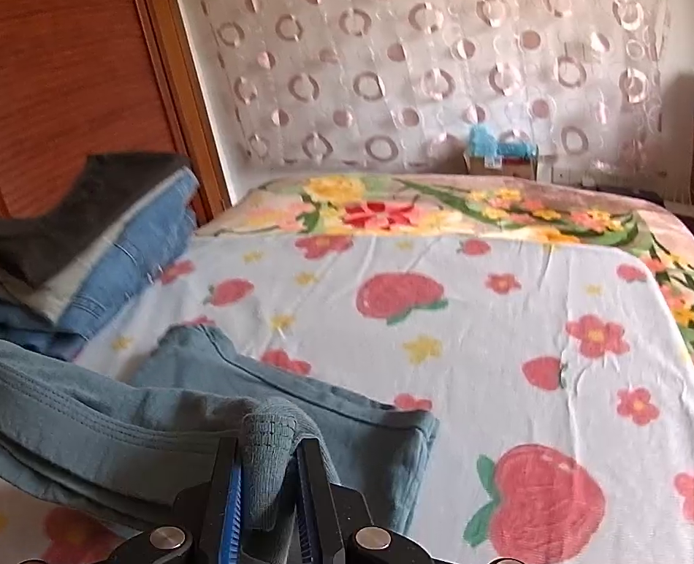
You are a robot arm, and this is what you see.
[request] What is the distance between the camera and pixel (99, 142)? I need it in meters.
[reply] 1.01 metres
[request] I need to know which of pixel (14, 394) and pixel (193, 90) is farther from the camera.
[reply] pixel (193, 90)
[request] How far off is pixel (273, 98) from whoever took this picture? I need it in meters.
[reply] 2.12 metres
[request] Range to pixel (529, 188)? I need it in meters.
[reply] 1.35 metres
